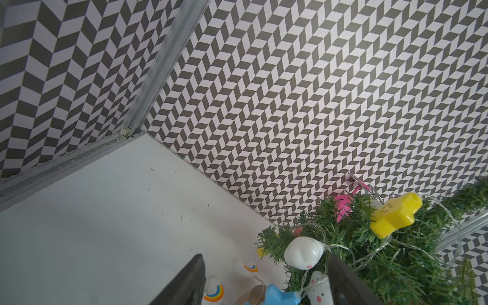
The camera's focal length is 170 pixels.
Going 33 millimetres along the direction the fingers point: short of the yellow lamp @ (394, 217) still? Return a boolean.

True

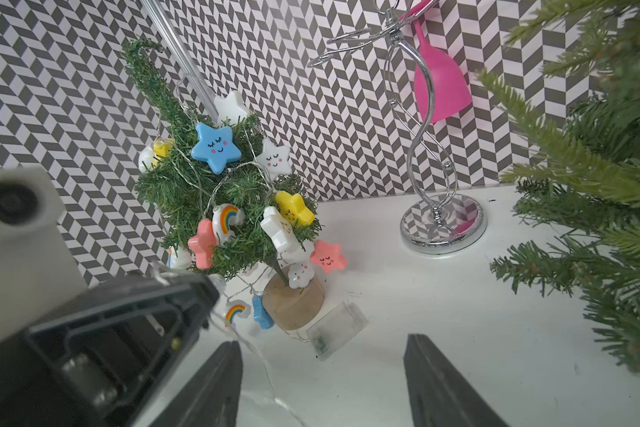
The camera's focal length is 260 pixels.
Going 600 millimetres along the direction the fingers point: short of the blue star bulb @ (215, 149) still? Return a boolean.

False

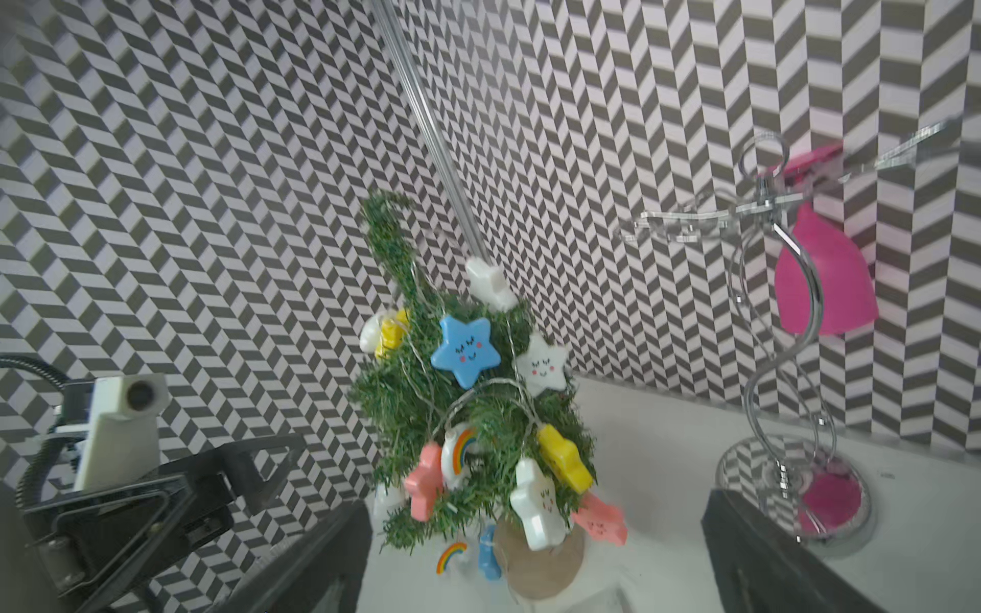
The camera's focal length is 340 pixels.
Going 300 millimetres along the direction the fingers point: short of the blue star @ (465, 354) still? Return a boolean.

False

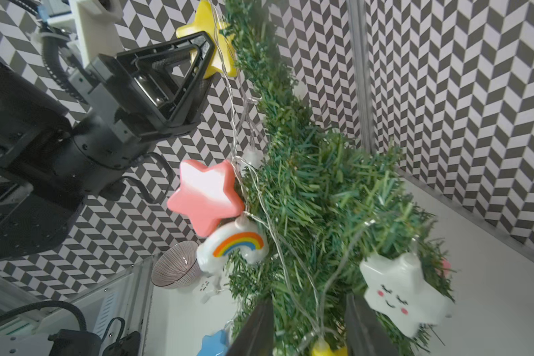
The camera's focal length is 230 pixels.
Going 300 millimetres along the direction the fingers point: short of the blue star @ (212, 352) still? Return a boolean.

False

